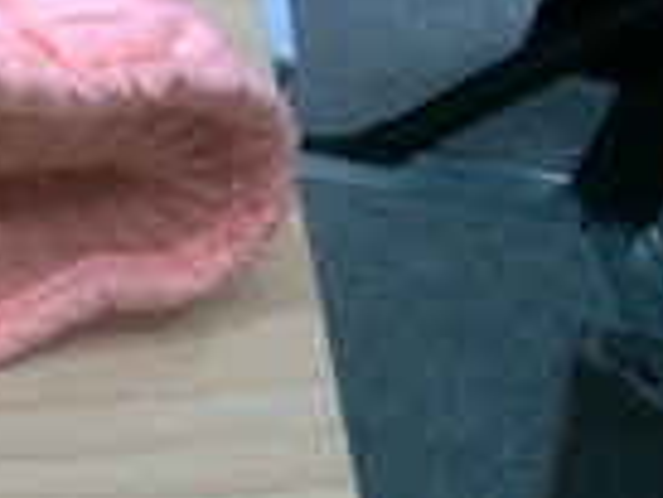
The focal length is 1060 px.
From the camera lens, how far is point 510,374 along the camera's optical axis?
1.13 metres

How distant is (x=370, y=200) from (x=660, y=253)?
0.35 metres

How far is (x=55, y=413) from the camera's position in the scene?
15.2cm

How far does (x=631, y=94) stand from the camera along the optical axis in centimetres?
134.6

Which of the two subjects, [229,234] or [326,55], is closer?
[229,234]

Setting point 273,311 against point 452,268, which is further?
point 452,268

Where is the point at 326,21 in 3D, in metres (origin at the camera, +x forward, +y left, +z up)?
(1.628, 0.016, 0.333)

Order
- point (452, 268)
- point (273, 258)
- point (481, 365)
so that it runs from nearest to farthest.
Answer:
point (273, 258), point (481, 365), point (452, 268)

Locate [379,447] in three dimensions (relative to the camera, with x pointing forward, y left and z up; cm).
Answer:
(100.5, -4.2, -18.4)

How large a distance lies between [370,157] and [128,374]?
118.3 cm

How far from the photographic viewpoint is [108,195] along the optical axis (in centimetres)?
15.6

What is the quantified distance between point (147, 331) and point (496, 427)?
0.93 meters

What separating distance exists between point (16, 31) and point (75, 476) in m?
0.06

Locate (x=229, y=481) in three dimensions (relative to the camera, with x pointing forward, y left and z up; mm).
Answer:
(153, 15, -34)

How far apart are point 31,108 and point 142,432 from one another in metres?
0.05

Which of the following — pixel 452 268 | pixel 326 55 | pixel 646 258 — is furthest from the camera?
pixel 326 55

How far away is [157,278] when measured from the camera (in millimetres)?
164

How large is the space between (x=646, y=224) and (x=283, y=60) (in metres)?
0.49

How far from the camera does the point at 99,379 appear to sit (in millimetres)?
160

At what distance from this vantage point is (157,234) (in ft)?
0.54

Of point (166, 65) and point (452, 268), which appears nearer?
point (166, 65)

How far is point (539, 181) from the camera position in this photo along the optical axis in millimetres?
1417

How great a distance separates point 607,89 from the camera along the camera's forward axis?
165.6 cm
